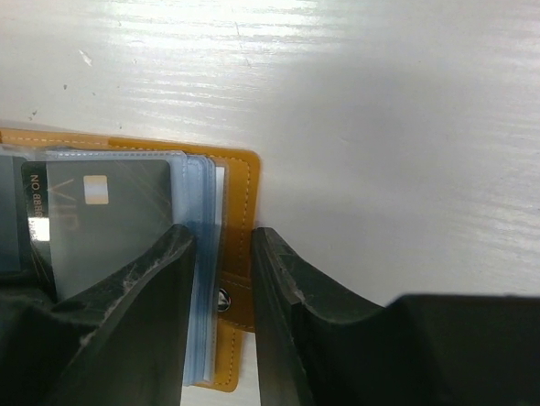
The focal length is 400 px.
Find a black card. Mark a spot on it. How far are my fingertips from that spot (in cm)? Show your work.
Where the fingertips would meet: at (221, 236), depth ≈ 14.9 cm
Black card: at (98, 201), depth ≈ 14.6 cm
Ahead = object depth - fingertip depth = 14.6 - 14.9 = -0.3 cm
Right of the fingertips ≈ -4.6 cm
Down from the fingertips ≈ -1.3 cm
Total distance = √(ahead² + right² + down²) = √((-0.3)² + (-4.6)² + (-1.3)²) = 4.8 cm
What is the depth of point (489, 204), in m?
0.14
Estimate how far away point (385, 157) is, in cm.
13.7
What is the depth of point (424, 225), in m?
0.14
